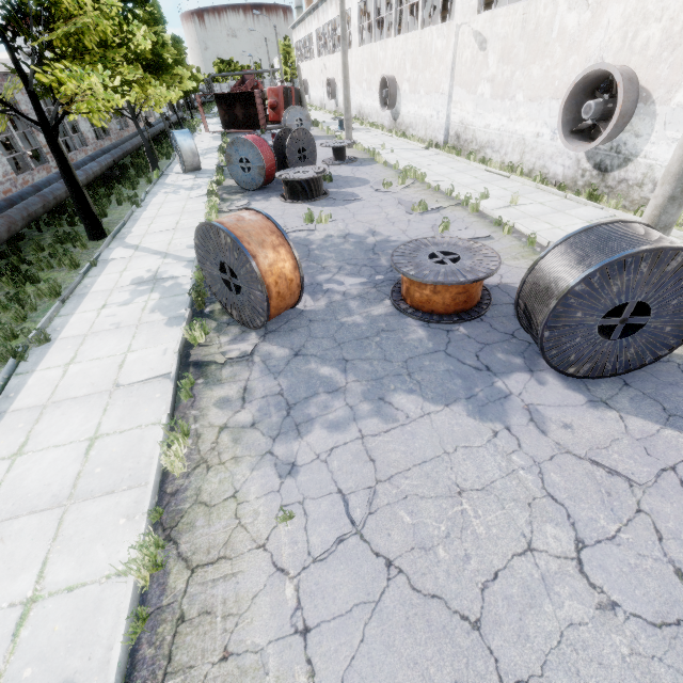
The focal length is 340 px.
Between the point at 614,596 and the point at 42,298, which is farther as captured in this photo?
the point at 42,298

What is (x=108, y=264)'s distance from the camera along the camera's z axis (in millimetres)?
9898

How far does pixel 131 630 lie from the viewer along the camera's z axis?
302 cm

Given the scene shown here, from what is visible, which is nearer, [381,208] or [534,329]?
[534,329]

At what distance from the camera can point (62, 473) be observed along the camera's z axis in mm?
4508

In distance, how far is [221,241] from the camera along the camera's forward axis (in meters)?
5.75

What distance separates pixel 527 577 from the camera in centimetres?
324

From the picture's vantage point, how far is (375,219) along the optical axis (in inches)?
443

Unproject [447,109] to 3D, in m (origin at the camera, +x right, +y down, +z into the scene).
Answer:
(5.65, -12.34, 18.16)

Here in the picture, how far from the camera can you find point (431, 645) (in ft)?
9.57

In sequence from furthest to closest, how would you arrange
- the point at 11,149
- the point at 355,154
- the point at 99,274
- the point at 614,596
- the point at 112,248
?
the point at 11,149 → the point at 355,154 → the point at 112,248 → the point at 99,274 → the point at 614,596

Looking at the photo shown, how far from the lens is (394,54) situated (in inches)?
894

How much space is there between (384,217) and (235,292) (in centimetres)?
680

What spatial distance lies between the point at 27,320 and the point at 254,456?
7024 millimetres

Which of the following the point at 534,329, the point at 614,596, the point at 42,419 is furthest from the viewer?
the point at 42,419

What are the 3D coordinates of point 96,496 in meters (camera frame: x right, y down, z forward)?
(-3.02, 1.91, 4.21)

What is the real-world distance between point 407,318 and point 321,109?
157ft

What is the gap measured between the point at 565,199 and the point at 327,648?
44.8 feet

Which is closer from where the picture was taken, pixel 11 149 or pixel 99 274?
pixel 99 274

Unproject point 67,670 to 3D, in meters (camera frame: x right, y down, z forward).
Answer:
(-2.37, 2.85, 2.96)

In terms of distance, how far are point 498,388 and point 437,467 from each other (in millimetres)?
1723

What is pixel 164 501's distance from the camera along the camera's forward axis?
410 cm

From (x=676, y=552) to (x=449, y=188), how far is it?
11924 millimetres
